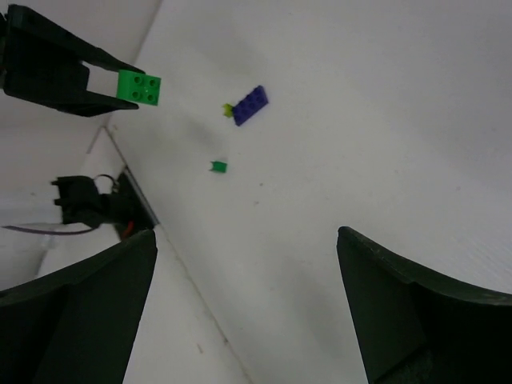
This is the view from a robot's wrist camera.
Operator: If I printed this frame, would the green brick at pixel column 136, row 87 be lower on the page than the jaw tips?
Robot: No
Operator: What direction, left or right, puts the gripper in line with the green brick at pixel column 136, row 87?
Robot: Left
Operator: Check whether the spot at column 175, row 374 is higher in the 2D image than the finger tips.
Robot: No
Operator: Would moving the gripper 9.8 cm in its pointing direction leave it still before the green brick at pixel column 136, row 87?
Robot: Yes
